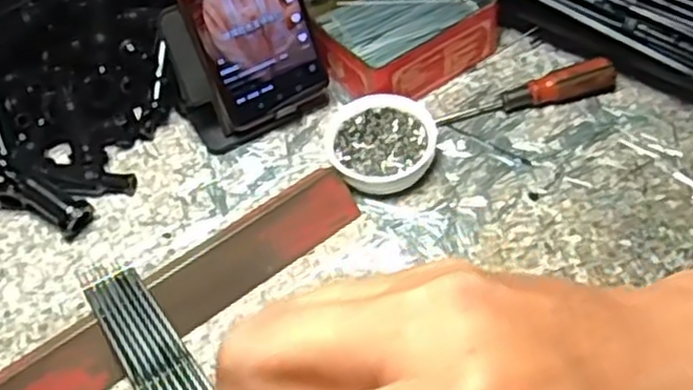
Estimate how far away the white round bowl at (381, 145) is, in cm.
50.8
